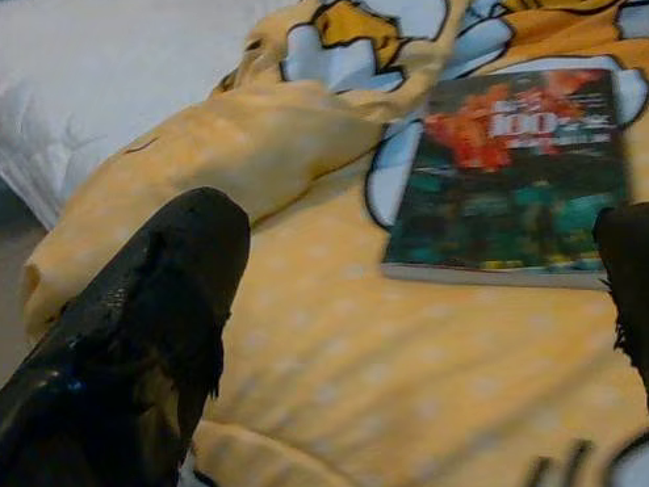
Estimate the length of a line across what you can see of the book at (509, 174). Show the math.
Real size ≈ 13.5 cm
Edges: (411, 171), (626, 179)
Size in pixels = √((626 - 411)² + (179 - 171)²) = 215 px
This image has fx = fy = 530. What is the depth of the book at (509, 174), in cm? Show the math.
Distance = focal length · real size / size in pixels = 530 · 13.5 / 215 = 33.3 cm
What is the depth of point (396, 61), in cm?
44.4
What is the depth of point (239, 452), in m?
0.280
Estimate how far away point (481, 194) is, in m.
0.334
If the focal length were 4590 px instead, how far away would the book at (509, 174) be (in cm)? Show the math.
Distance = focal length · real size / size in pixels = 4590 · 13.5 / 215 = 288.2 cm
